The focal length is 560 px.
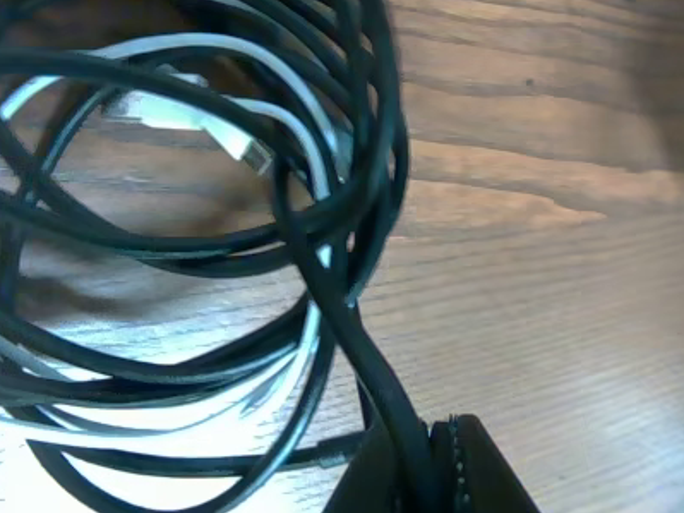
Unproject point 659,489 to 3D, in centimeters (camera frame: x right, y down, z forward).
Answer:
(18.7, 13.8, 30.6)

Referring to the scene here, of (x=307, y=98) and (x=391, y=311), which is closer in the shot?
(x=307, y=98)

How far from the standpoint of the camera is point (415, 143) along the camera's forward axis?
0.194 m

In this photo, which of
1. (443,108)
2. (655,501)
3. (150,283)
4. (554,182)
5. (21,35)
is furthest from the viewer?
(655,501)

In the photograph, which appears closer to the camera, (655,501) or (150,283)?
(150,283)

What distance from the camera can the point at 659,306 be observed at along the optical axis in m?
0.269

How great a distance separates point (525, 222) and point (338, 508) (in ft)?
0.585

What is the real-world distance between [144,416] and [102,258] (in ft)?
0.161

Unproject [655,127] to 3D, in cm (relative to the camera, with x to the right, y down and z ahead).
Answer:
(14.5, -6.0, 24.0)

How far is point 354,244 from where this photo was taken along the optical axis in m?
0.170

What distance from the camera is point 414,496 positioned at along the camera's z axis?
7.3 centimetres

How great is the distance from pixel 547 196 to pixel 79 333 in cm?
17.4

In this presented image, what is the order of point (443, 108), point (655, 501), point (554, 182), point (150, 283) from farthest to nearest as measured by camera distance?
point (655, 501), point (554, 182), point (443, 108), point (150, 283)

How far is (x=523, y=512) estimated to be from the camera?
0.061m

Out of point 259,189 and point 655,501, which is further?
point 655,501

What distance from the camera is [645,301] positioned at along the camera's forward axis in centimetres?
26.3

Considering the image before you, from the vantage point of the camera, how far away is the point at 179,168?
0.167 metres

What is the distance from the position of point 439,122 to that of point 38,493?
0.553 feet

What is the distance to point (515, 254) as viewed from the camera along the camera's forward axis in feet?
0.731

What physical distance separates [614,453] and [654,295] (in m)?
0.088

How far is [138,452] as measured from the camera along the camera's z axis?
173 mm

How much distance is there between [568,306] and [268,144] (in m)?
0.158

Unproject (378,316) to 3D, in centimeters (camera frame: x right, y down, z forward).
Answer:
(1.4, 2.2, 20.4)
